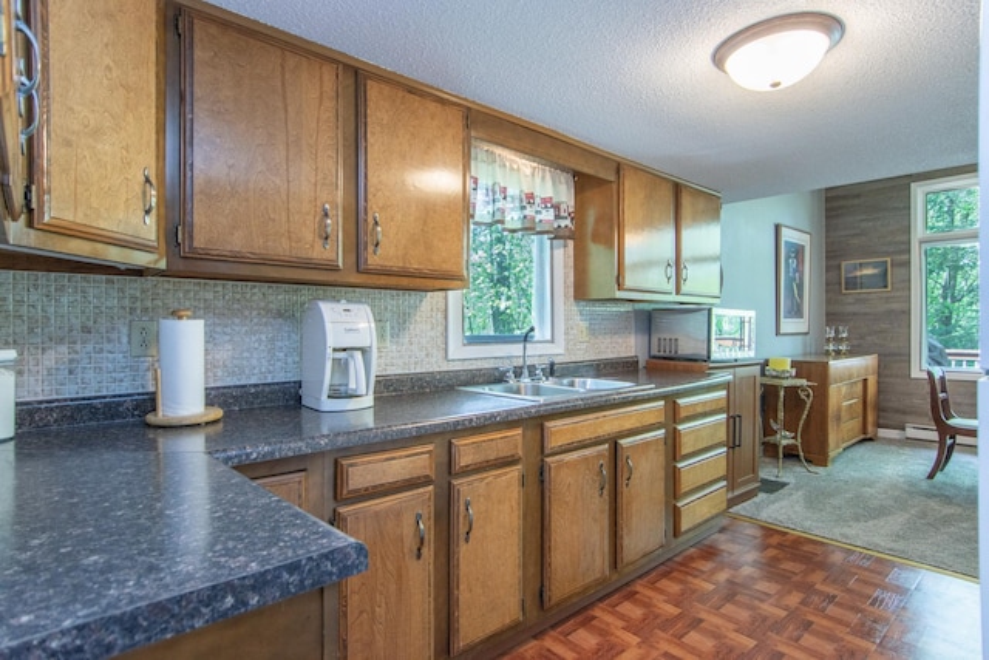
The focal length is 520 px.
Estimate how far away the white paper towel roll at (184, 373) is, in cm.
155.1
